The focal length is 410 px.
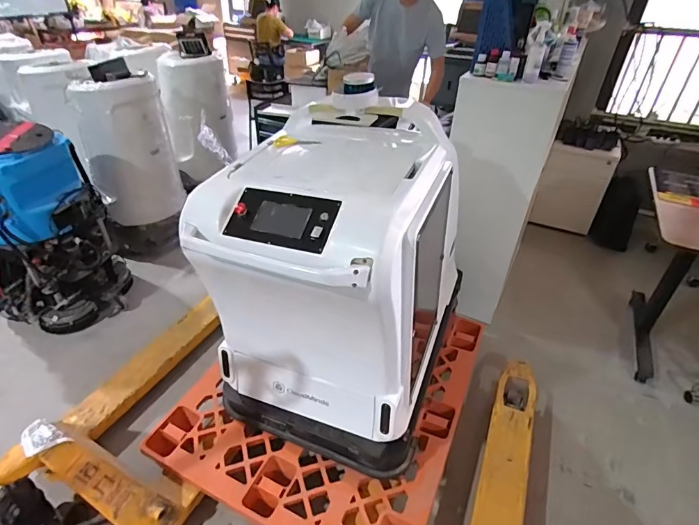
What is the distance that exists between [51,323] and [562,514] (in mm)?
2377

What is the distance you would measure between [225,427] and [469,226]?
1.308 m

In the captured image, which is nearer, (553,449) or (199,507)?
(199,507)

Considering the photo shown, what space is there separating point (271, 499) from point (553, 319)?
5.331ft

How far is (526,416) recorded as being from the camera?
1.591m

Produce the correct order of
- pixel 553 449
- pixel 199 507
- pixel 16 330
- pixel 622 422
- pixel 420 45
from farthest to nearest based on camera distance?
pixel 420 45
pixel 16 330
pixel 622 422
pixel 553 449
pixel 199 507

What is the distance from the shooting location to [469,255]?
6.242ft

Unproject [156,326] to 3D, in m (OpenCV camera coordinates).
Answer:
(-1.030, 0.338, 2.152)

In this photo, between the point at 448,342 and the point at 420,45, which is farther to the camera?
the point at 420,45

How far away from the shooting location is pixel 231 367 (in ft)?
4.659

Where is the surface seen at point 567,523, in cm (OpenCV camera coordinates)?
(72.6, 87.0, 140.4)

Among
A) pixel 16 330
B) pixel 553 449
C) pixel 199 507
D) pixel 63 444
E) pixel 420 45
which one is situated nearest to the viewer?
pixel 63 444

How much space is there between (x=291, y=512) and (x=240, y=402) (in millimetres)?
399

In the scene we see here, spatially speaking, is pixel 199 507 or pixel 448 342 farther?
pixel 448 342

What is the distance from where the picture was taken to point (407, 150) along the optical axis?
1231 millimetres

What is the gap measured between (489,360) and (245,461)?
47.90 inches

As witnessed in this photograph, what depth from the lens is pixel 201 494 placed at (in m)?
1.359

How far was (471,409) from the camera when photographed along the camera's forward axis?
1.783m

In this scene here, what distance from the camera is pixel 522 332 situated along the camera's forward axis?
212.7 cm

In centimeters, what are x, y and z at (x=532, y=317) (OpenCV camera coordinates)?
(95.6, 28.9, 219.5)

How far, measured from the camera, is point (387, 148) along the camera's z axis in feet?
4.087

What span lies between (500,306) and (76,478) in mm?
2001

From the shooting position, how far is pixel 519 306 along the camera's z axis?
2.261 meters
